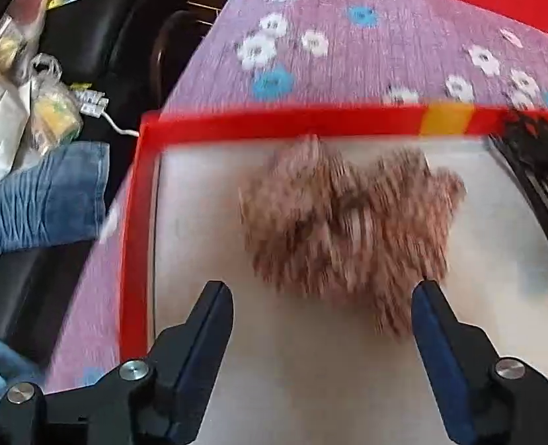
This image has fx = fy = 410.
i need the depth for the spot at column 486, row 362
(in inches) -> 3.0 in
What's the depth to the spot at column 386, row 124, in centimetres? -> 17.7 cm
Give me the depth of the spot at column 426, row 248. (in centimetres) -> 14.4 cm
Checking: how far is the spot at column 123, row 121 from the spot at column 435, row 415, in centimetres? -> 69.1 cm
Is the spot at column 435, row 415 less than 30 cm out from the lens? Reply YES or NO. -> YES
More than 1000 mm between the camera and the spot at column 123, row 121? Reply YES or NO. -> NO
